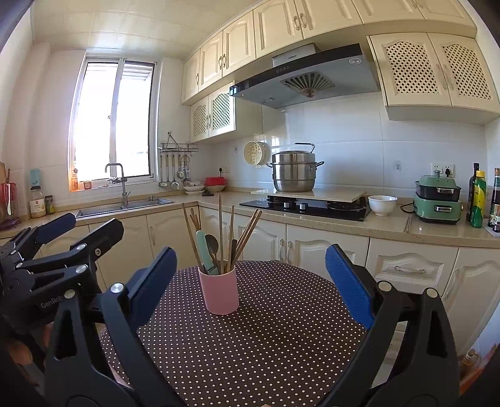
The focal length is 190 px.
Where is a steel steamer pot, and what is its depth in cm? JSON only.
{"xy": [294, 168], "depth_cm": 108.9}
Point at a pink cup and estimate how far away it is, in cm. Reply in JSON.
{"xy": [219, 290], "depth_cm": 35.7}
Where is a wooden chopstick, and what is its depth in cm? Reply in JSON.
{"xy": [200, 266], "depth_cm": 38.2}
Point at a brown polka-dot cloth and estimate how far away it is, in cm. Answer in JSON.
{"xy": [292, 337], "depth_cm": 28.5}
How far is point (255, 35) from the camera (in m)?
1.028
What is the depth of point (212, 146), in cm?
214.5
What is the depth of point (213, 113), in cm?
163.5
